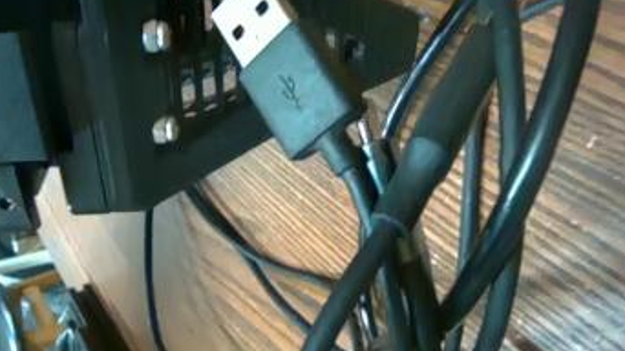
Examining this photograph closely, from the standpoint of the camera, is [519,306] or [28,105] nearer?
[28,105]

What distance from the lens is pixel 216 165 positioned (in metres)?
0.141

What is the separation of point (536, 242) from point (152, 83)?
3.95 inches

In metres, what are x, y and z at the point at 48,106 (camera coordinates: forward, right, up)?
(0.114, -0.051, 0.013)

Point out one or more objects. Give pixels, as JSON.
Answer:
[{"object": "silver USB plug", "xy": [273, 42]}]

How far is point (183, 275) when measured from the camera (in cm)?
34.0

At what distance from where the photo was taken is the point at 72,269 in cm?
56.3

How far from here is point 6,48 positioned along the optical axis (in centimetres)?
10.2

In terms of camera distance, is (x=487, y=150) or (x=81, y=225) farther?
(x=81, y=225)

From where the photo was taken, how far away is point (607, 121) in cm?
13.2

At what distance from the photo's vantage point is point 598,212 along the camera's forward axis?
137 mm

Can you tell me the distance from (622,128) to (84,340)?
1.392ft

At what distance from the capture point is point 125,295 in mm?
433

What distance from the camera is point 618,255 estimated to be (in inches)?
5.28

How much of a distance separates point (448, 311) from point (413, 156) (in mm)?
25

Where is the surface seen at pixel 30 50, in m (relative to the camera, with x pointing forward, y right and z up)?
(0.106, -0.051, 0.022)

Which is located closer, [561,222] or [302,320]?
[561,222]

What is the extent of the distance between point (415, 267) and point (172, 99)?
6.4 cm
